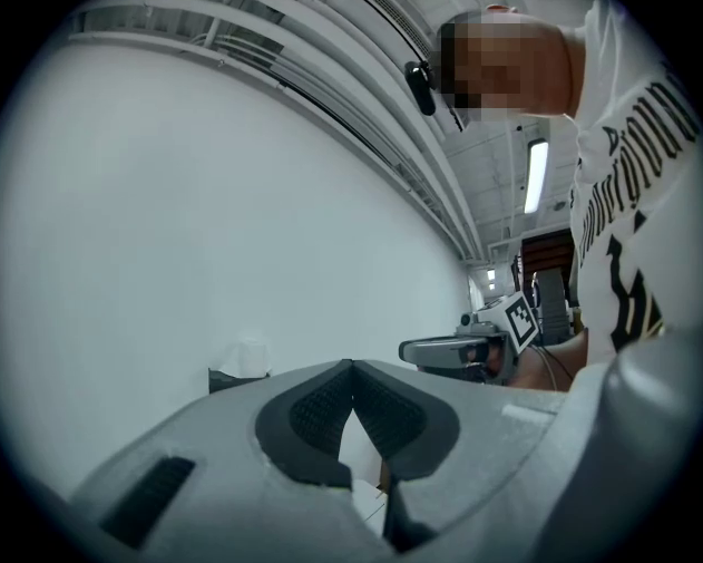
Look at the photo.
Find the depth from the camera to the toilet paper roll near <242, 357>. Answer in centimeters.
It's about 43.1 centimeters away.
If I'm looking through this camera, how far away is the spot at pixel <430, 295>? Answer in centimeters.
Close to 162.4 centimeters.
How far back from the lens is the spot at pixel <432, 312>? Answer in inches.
Maybe 63.5 inches.
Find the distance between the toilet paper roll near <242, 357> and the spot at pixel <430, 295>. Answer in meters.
Looks like 1.651 meters.
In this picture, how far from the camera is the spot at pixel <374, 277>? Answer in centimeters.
100.1 centimeters or so.
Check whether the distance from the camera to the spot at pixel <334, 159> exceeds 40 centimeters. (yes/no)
Yes
